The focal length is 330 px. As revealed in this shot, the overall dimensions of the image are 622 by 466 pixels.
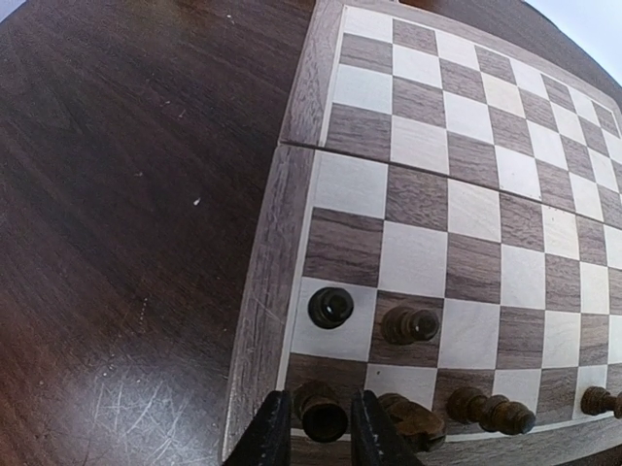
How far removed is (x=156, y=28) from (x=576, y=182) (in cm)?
31.1

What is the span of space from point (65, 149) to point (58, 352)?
12.0cm

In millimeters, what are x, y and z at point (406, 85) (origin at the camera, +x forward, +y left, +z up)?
(165, -50, 79)

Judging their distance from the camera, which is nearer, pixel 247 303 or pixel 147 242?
pixel 247 303

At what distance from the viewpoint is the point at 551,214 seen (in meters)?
0.151

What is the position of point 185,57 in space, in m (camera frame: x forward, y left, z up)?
(0.188, 0.087, 0.115)

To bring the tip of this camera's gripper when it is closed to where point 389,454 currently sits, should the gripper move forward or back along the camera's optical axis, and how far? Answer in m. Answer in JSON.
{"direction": "back", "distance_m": 0.034}

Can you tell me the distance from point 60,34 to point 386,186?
0.298m

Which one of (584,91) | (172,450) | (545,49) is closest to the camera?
(172,450)

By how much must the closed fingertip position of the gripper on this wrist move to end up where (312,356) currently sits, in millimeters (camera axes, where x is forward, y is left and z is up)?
(27, 3, 7)

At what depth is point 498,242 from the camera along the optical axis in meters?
0.142

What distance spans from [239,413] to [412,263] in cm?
9.2

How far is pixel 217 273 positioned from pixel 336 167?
0.073m

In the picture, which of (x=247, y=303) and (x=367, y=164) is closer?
(x=247, y=303)

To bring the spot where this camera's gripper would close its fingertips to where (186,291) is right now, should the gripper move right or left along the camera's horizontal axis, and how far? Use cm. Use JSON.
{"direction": "left", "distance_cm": 6.2}

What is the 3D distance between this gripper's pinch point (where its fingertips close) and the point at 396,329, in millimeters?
39

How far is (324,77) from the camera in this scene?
160 mm

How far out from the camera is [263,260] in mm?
128

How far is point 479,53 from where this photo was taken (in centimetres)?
18.6

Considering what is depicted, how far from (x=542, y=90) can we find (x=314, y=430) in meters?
0.251

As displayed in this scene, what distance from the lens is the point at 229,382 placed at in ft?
0.381

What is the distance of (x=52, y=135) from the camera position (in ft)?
0.531

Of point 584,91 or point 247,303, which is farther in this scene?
point 584,91

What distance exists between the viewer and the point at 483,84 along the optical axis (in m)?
0.175

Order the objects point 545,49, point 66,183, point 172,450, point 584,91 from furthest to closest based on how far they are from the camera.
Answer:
point 545,49, point 584,91, point 66,183, point 172,450

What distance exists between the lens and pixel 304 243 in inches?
5.19

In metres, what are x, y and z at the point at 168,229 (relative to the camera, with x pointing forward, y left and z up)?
(0.153, 0.073, 0.000)
